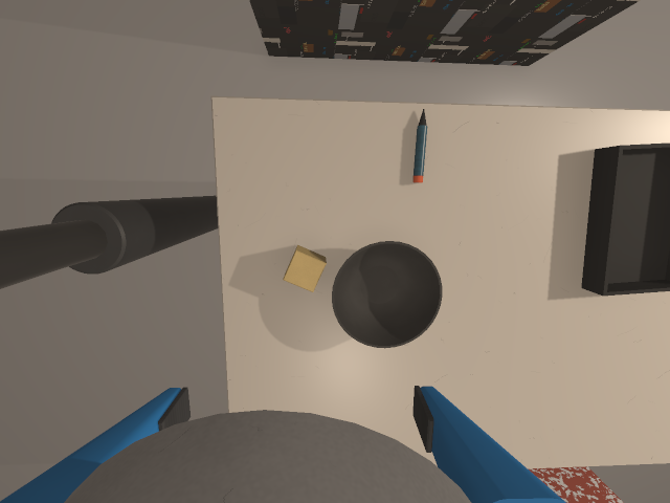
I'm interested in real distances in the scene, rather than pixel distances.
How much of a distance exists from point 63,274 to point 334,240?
1.046 meters

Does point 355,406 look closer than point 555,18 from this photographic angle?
Yes

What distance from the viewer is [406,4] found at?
2.191 feet

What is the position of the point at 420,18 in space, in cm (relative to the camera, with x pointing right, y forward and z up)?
(19.2, 72.0, 52.4)

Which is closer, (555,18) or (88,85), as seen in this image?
(555,18)

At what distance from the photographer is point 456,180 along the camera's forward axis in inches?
16.77

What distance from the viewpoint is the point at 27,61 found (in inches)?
35.48

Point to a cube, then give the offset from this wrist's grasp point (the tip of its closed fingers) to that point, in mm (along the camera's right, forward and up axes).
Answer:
[305,268], offset (-25, 282, 31)

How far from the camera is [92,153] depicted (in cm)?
95.6

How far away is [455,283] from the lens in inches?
17.83

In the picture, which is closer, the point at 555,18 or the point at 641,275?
the point at 641,275

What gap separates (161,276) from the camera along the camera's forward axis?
1036 millimetres

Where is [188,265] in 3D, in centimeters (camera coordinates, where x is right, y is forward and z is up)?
(-47.2, 103.5, -4.6)

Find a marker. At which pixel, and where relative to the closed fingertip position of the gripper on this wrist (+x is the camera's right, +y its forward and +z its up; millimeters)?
[420, 150], offset (119, 291, 180)

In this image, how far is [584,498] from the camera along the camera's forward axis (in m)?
0.683

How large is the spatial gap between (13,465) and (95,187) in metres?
1.048

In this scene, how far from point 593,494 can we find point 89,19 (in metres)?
1.718

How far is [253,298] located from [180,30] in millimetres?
896

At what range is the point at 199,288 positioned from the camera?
3.448 feet

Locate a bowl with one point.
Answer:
(386, 294)

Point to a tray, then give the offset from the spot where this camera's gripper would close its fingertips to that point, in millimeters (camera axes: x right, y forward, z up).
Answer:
(633, 221), offset (429, 335, 94)
